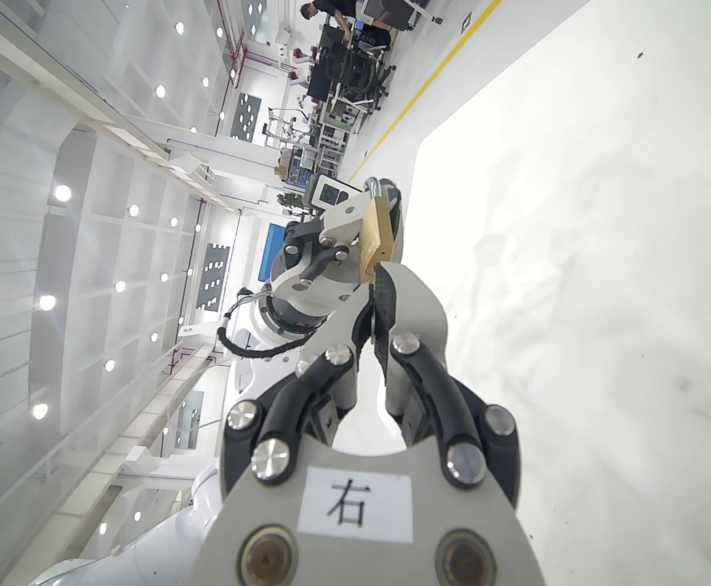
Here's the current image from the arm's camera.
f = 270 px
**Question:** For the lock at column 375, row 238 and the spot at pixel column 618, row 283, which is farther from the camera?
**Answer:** the spot at pixel column 618, row 283

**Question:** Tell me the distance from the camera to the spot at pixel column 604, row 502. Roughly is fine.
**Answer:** about 0.18m

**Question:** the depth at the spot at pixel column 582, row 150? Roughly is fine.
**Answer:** about 0.25m

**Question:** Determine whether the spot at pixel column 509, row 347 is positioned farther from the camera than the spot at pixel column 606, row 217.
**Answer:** yep

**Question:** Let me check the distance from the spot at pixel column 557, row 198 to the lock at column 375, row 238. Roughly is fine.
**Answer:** about 0.22m

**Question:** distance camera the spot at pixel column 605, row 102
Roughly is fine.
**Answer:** about 0.23m

